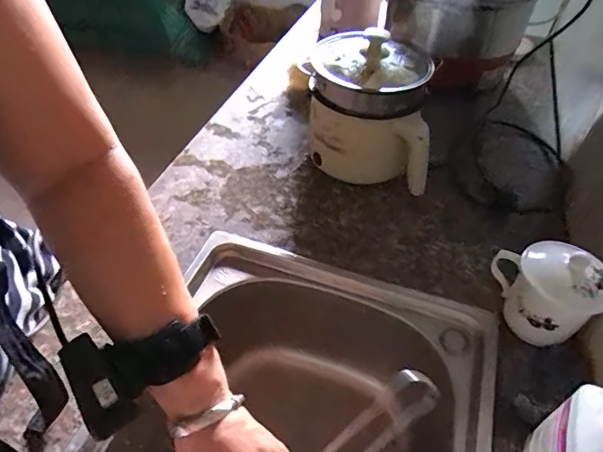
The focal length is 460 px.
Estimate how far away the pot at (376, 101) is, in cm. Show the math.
Edge pixels: (370, 27), (369, 184)
Actual size ≈ 23.3 cm
Apparent size = √((370 − 369)² + (184 − 27)²) = 157 px
Distance = focal length × actual size ÷ apparent size = 460 × 23.3 ÷ 157 = 68.3 cm
